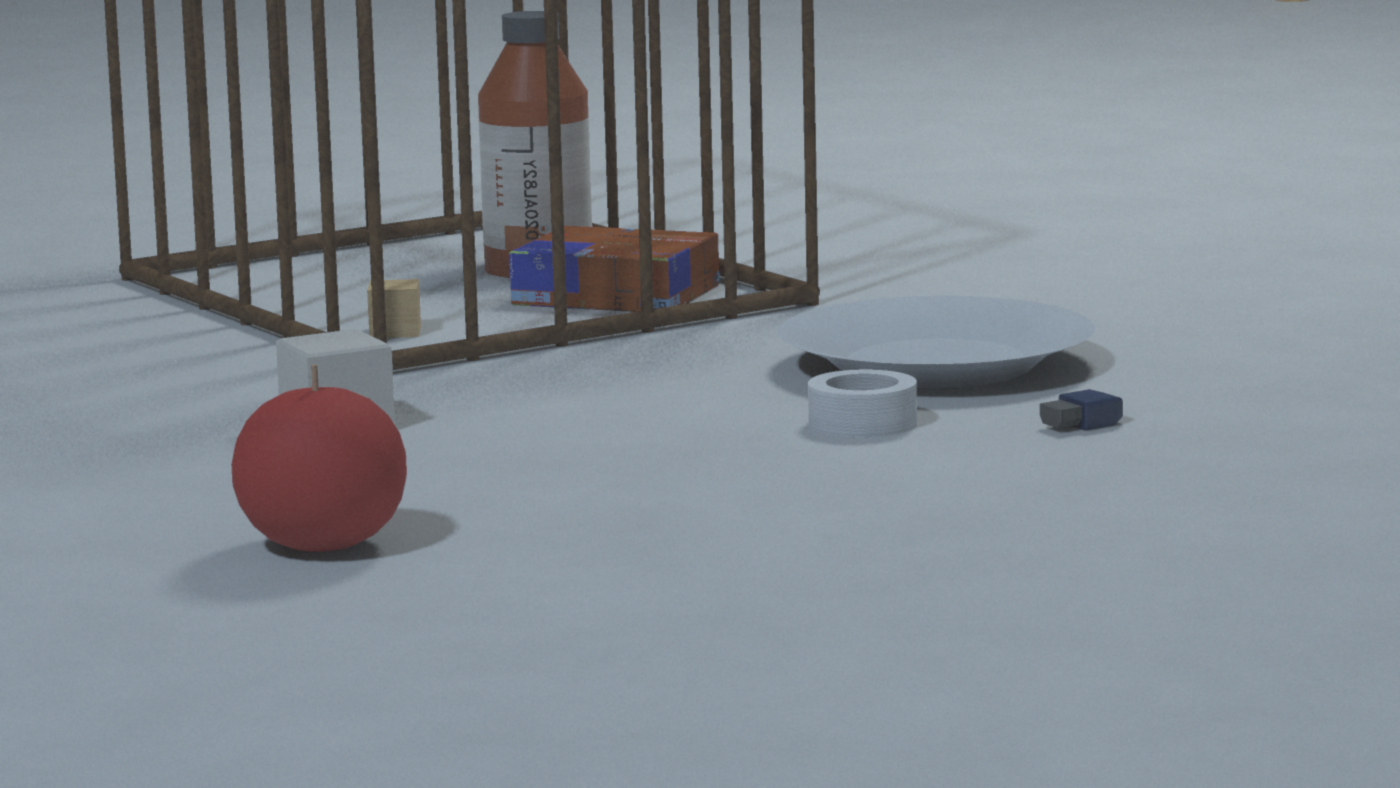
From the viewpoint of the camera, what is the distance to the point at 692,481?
153.0 centimetres

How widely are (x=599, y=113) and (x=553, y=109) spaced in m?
0.723

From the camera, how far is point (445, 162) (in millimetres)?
2062

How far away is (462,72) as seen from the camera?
1.726m

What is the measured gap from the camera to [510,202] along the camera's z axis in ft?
6.360

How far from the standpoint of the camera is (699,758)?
1.189 meters

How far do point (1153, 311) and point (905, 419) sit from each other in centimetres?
26.9

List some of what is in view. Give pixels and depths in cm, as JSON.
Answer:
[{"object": "plug", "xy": [1082, 410], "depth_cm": 159.5}]

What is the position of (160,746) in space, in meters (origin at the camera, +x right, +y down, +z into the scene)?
(-0.178, 0.116, 1.215)

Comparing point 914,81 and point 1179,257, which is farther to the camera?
point 914,81

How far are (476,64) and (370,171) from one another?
101.6cm

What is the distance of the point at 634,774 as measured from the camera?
1.176 metres

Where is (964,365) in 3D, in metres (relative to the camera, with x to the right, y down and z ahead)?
(0.119, -0.013, 1.653)

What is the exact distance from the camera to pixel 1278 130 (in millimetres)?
2344

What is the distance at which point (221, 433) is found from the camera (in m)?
1.631

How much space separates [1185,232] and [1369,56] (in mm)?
673

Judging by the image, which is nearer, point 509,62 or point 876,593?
point 876,593

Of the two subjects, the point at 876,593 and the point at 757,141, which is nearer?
the point at 876,593
